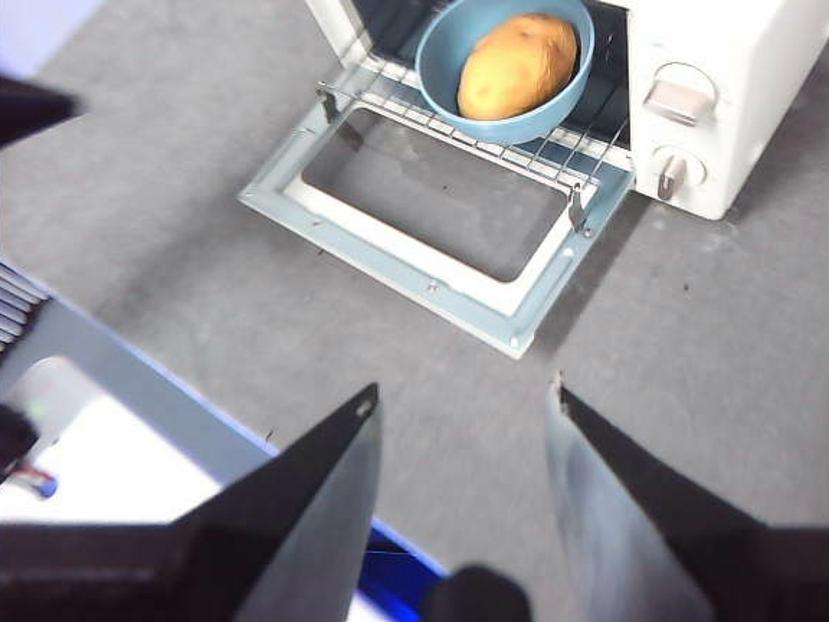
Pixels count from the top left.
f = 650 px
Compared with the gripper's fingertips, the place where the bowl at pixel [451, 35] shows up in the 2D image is higher.
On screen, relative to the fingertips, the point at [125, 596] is lower.
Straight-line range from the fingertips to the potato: 32 cm.
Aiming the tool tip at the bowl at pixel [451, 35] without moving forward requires 1 cm left and 6 cm up.
